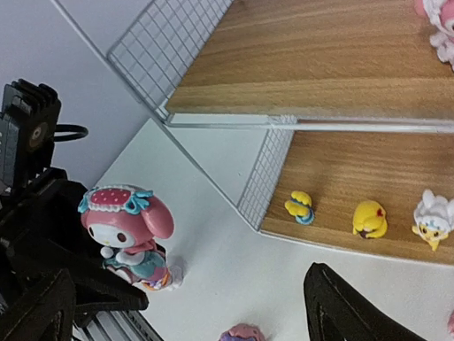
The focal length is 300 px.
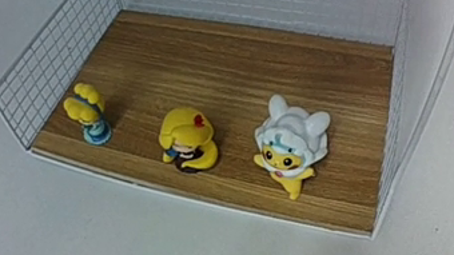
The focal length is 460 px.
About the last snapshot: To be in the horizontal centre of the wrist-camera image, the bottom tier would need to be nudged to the right.
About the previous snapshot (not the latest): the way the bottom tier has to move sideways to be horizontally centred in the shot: left.
